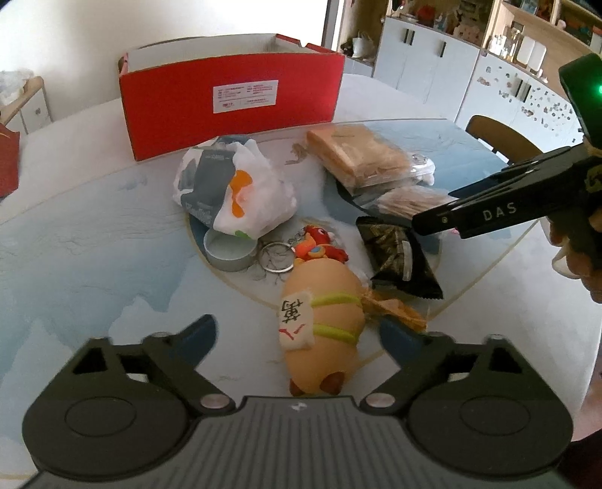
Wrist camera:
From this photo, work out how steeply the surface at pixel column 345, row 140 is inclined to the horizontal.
4°
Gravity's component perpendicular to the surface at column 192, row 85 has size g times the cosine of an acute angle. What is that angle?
87°
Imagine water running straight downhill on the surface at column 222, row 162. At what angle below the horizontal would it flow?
46°
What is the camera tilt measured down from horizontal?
49°
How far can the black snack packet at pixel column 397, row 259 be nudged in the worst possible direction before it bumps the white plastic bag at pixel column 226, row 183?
0.050 m
